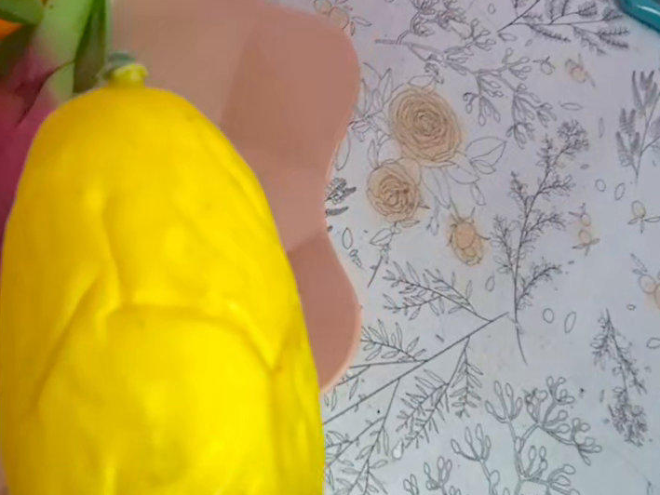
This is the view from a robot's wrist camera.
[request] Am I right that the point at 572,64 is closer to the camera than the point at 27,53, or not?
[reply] No
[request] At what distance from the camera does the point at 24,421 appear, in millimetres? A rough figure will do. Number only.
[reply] 70
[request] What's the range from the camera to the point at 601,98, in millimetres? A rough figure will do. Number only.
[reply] 371
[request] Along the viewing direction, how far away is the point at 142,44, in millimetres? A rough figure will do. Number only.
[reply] 218
